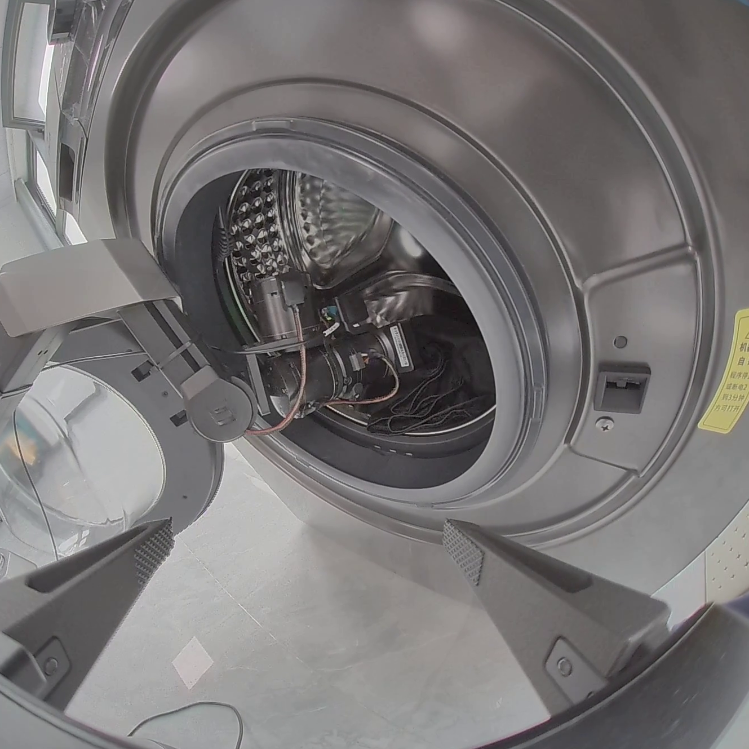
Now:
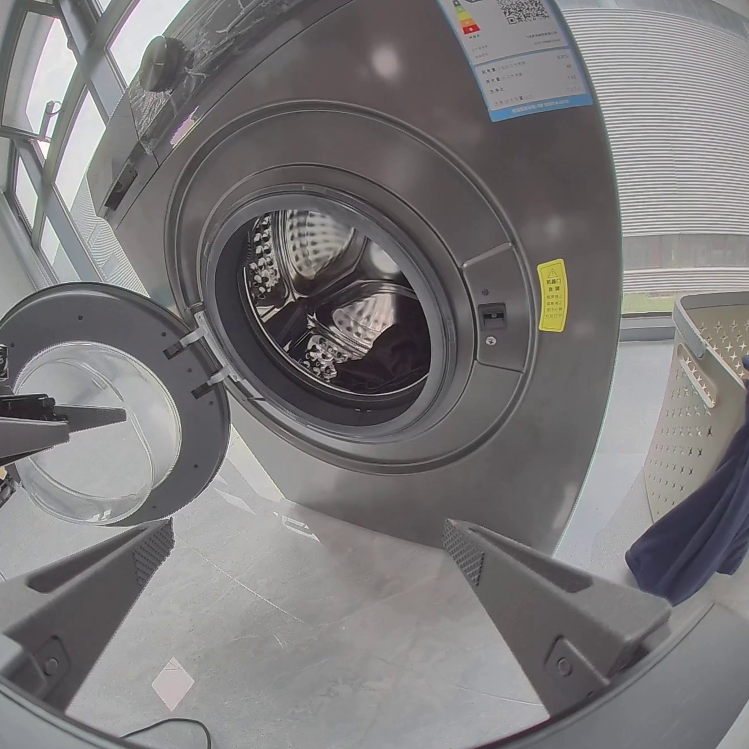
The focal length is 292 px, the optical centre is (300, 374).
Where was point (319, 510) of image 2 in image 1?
[331, 538]
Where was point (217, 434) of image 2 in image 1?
[206, 464]
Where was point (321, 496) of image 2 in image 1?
[334, 522]
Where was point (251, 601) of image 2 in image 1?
[251, 629]
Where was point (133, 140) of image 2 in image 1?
[59, 111]
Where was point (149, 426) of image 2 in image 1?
[127, 454]
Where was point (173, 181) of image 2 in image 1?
[104, 155]
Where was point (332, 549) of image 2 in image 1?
[343, 585]
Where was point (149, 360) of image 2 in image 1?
[117, 382]
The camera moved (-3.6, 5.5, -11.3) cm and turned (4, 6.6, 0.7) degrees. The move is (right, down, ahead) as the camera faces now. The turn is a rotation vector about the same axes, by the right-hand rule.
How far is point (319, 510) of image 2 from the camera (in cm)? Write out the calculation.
Same point in image 1: (331, 538)
Lens distortion: too large to triangulate
Estimated depth ≈ 65.0 cm
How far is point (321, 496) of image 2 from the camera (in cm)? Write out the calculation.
Same point in image 1: (334, 522)
Lens distortion: too large to triangulate
Estimated depth ≈ 58.2 cm
